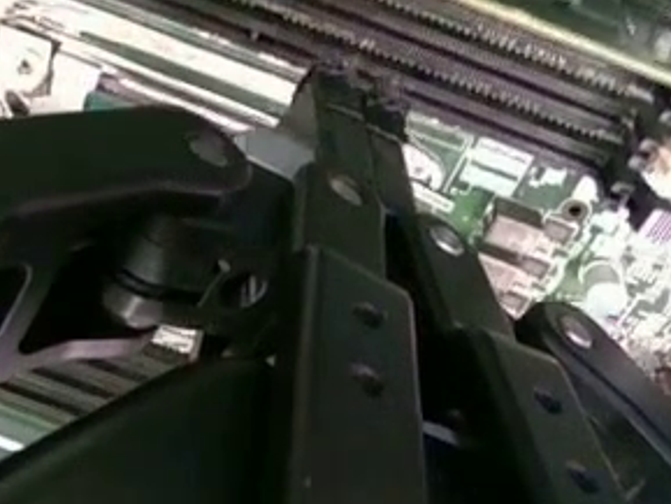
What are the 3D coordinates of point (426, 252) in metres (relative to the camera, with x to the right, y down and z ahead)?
(0.011, 0.000, 0.119)

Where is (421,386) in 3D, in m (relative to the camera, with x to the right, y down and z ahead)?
(0.010, 0.015, 0.107)

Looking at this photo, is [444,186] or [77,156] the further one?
[444,186]

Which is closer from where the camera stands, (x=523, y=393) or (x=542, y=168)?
(x=523, y=393)

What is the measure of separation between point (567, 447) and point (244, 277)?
0.140 feet

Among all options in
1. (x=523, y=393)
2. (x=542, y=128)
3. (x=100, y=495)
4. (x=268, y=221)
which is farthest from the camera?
(x=542, y=128)

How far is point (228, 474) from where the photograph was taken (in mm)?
76

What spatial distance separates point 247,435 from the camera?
0.264 ft

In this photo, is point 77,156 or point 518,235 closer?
point 77,156

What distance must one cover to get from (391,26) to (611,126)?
45 mm

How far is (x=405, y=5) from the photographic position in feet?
0.55

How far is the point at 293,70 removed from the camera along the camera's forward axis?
0.18 metres

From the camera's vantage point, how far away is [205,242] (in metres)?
0.11

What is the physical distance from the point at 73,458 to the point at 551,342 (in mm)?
67

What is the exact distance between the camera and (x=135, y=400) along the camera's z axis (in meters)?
0.08

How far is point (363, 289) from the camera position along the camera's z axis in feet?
0.31

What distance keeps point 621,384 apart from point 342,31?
0.281ft

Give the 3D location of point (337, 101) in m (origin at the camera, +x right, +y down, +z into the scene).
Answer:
(0.000, -0.024, 0.144)

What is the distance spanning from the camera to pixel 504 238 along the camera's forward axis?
190 millimetres

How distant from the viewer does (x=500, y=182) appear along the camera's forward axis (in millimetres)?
188

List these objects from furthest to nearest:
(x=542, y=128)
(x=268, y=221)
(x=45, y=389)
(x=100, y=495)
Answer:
1. (x=45, y=389)
2. (x=542, y=128)
3. (x=268, y=221)
4. (x=100, y=495)

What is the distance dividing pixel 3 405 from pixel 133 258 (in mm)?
160
